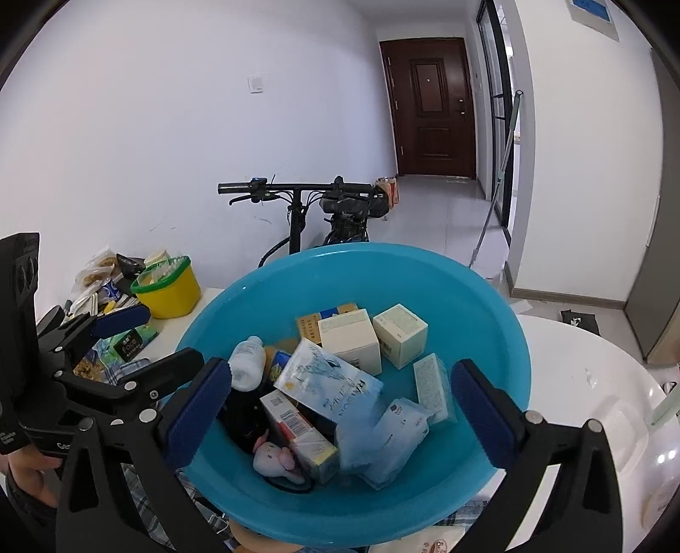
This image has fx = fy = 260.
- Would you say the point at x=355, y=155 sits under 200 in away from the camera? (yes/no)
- Yes.
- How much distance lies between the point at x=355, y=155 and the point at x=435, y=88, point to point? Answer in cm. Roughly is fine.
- Straight line: 206 cm.
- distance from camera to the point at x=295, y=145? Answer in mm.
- The camera is 1340 mm from the point at x=295, y=145.
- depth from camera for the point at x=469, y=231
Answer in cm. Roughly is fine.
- It's about 214 cm away.
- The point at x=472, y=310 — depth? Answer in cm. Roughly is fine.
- It's about 25 cm away.
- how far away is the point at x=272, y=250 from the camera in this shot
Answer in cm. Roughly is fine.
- Estimated at 94 cm.
